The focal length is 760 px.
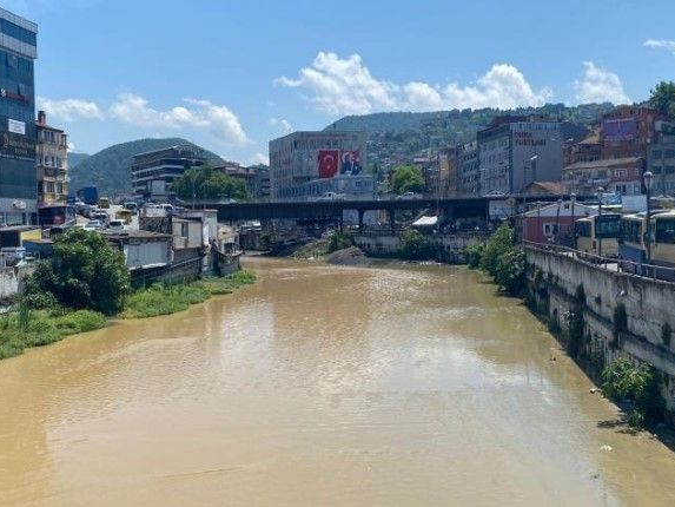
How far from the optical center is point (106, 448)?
69.2 ft

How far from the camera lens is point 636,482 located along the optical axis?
17.2 metres

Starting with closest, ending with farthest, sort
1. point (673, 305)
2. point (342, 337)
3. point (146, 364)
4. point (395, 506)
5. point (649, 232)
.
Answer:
point (395, 506) → point (673, 305) → point (649, 232) → point (146, 364) → point (342, 337)

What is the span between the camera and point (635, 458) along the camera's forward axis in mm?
18530

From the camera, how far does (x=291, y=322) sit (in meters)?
44.8

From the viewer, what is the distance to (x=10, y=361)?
3316cm

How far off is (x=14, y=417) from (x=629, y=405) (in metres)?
19.2

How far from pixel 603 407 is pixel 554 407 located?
1478 mm

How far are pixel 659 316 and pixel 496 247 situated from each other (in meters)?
47.3

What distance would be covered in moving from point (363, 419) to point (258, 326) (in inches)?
847

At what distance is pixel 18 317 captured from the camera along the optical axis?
127 ft

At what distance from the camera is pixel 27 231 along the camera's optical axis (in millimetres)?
56139

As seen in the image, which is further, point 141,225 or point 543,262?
point 141,225

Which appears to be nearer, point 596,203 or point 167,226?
point 167,226

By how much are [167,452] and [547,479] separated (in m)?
9.92

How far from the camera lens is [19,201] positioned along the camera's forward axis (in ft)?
253

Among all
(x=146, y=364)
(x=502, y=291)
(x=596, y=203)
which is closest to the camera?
(x=146, y=364)

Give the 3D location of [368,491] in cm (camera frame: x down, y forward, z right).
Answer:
(547, 1755, 71)

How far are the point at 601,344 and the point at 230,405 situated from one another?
13599 mm

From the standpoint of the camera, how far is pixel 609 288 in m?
27.5

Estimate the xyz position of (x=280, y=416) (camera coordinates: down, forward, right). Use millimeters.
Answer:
(5084, 23796, -1760)

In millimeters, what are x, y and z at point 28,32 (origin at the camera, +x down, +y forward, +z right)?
(-22369, 77744, -31251)

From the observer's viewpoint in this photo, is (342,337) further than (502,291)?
No
